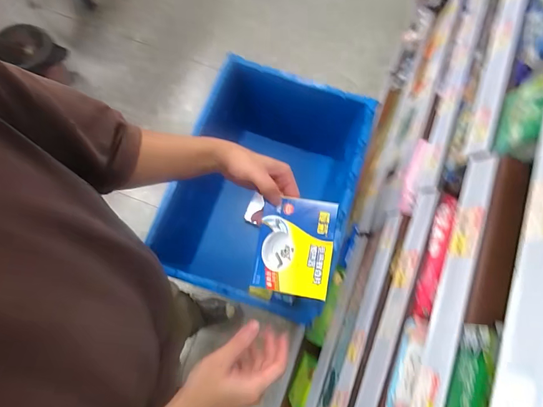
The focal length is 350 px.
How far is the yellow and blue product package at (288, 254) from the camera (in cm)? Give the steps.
Endpoints: (293, 198), (294, 296)
Actual span ~ 13.3 cm
Span in pixels = sqrt((294 - 293)**2 + (296 - 198)**2) = 98 px
Depth = focal length * actual span / span in pixels = 350 * 13.3 / 98 = 47.5 cm
